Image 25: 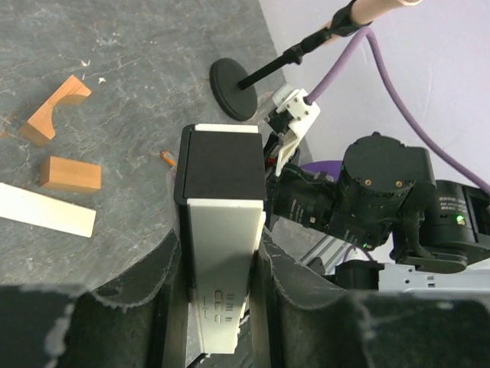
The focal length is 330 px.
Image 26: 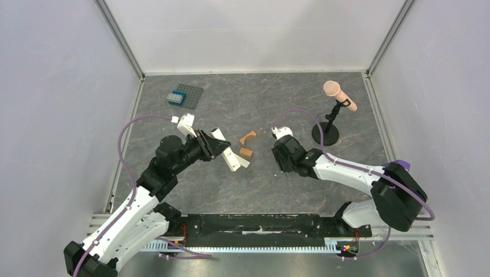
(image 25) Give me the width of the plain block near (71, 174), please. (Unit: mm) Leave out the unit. 30
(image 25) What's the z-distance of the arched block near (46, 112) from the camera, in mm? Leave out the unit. 304
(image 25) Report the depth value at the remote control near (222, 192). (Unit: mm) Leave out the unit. 84
